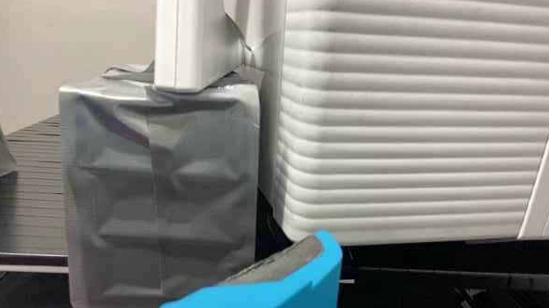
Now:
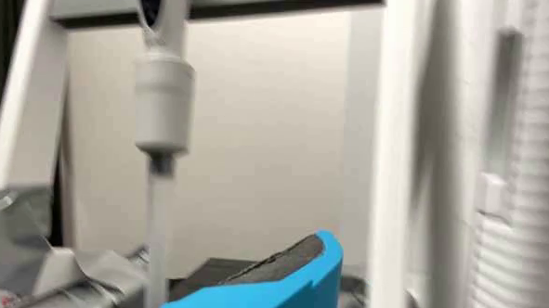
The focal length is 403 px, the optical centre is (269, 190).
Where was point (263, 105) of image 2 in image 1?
out of view
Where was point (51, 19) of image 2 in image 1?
out of view
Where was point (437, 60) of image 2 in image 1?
out of view
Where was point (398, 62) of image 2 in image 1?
out of view
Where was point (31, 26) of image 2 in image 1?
out of view
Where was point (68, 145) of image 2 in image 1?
out of view
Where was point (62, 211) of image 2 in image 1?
out of view
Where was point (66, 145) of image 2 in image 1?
out of view
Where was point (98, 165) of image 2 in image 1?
out of view
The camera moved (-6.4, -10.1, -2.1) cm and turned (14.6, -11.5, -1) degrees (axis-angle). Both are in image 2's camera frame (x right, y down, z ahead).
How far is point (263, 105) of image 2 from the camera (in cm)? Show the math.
Same point in image 1: out of view, so can't triangulate
Depth by eye ≈ 98.7 cm
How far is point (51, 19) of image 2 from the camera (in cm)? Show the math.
Same point in image 1: out of view, so can't triangulate
Depth by eye ≈ 31.3 cm
